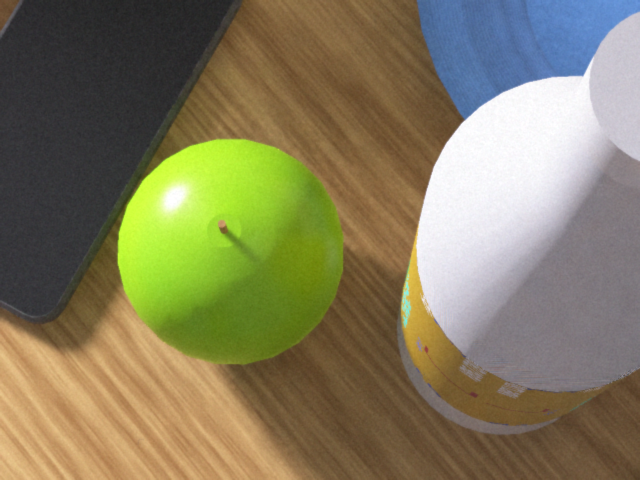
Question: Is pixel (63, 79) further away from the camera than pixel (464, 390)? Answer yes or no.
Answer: yes

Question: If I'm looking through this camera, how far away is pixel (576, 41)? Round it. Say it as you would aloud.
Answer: fifty-nine centimetres

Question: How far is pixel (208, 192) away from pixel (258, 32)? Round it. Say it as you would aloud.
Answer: eleven centimetres

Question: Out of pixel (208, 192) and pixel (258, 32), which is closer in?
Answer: pixel (208, 192)

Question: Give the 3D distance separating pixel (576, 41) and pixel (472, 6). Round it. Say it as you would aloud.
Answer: four centimetres

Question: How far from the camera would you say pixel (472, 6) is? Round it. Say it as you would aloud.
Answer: fifty-eight centimetres

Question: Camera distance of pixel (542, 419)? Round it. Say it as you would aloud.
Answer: fifty-one centimetres

